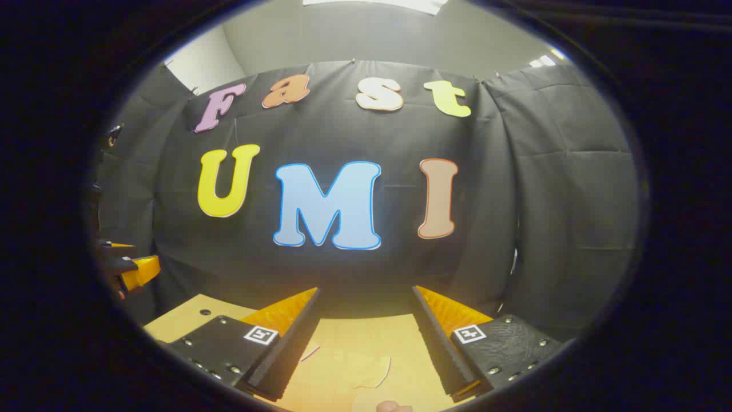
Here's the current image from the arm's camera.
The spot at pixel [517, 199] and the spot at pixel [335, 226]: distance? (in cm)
80.2 centimetres
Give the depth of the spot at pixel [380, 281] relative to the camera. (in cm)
67.0 centimetres
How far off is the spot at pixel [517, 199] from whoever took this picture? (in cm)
61.3 centimetres
